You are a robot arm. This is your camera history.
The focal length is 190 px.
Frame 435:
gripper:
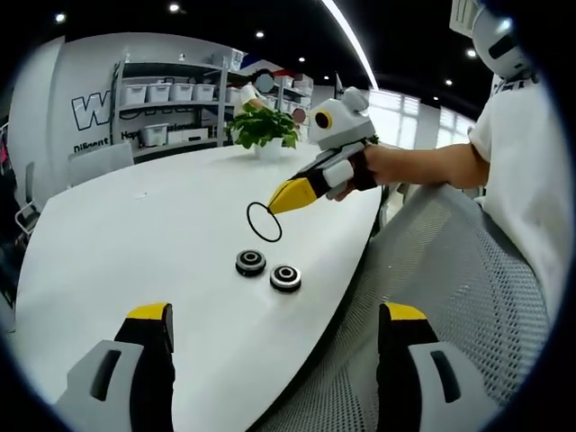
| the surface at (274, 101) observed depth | 3310mm |
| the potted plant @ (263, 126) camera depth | 854mm |
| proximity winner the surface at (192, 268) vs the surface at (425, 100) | The surface at (192, 268) |
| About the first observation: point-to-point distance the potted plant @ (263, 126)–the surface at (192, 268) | 798mm |
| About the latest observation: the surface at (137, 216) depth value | 368mm |
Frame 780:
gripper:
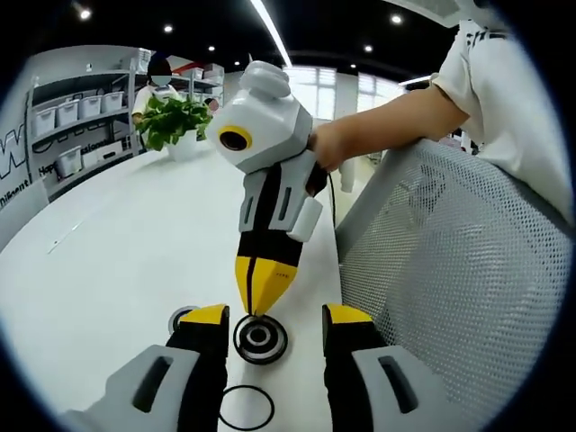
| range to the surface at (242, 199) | 391mm |
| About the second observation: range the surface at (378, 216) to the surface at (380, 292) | 106mm |
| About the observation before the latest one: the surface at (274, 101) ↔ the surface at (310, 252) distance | 3859mm |
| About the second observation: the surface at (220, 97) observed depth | 3898mm |
